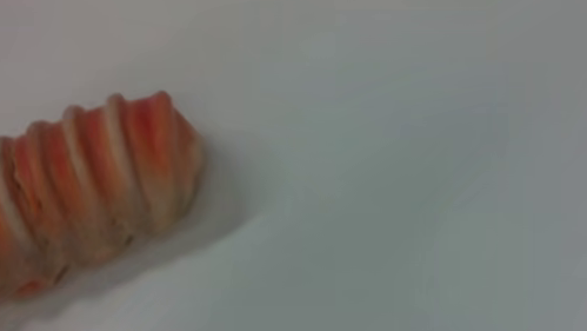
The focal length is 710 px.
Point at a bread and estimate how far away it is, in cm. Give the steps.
Location: (65, 176)
Edges: (35, 123), (94, 267)
Apparent size = sqrt((94 - 35)**2 + (267 - 123)**2) = 156 px
Real size ~ 6.1 cm
Distance from the camera = focal length * real size / apparent size = 710 * 6.1 / 156 = 27.8 cm
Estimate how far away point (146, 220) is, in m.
0.28
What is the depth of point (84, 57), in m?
0.35
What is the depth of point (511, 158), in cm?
28.4
